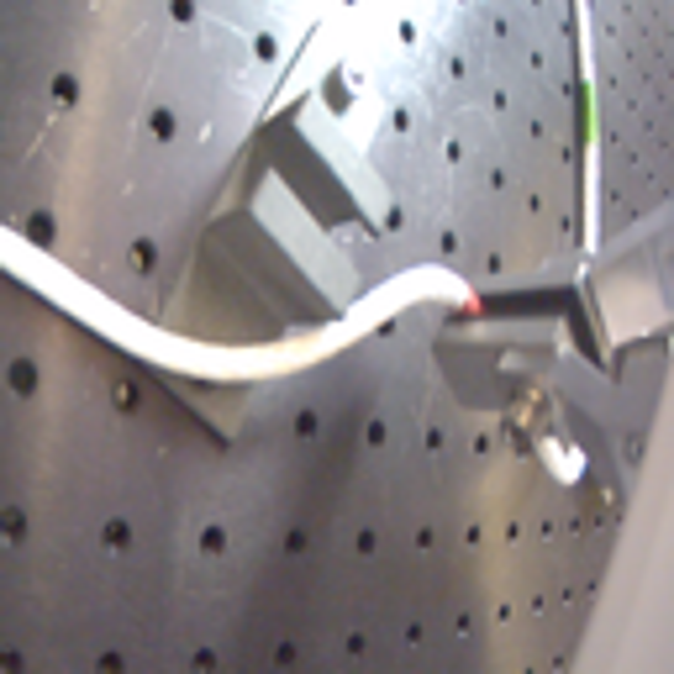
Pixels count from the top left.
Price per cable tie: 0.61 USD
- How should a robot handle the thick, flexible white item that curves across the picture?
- Grip it gently and move it slowly, without kinking it or pulling hard on its ends.
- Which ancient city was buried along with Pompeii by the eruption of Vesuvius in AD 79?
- Herculaneum
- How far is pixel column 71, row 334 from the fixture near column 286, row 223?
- roughly 50 millimeters
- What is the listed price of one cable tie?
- One cable tie costs 0.61 USD.
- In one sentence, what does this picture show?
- It shows a close-up of a white cable running past grey fixtures mounted on a perforated metal board.
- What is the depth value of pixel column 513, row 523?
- roughly 203 millimeters
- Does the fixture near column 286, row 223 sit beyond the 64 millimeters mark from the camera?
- yes
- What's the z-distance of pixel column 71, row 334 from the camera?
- roughly 109 millimeters
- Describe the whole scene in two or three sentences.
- A grey metal surface covered in rows of round holes fills most of the view. A white cable curves in from the left, passing a grey angular fixture and reaching a dark and grey part on the right. Another white cable with a green band runs down from the top right.
